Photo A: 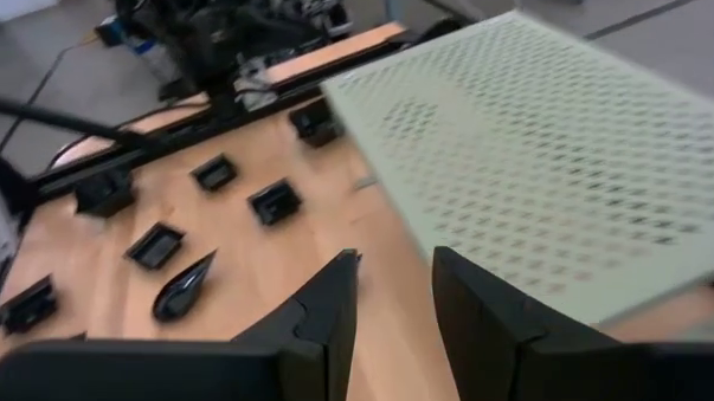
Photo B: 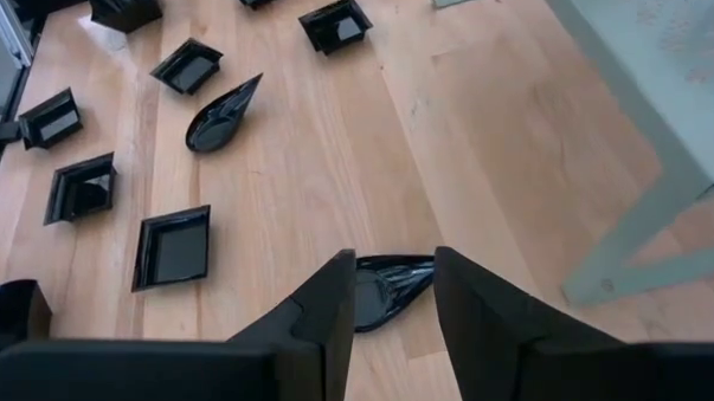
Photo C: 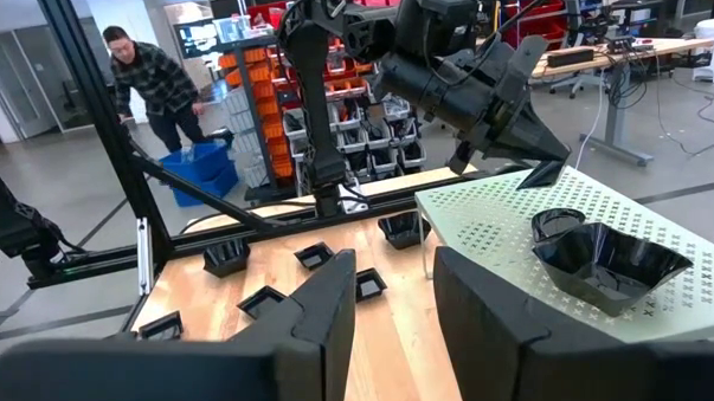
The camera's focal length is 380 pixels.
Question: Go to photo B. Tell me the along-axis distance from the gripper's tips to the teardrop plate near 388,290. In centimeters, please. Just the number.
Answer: 11.8

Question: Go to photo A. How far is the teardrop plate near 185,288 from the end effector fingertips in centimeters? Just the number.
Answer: 38.0

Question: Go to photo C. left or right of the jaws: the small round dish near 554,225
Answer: right

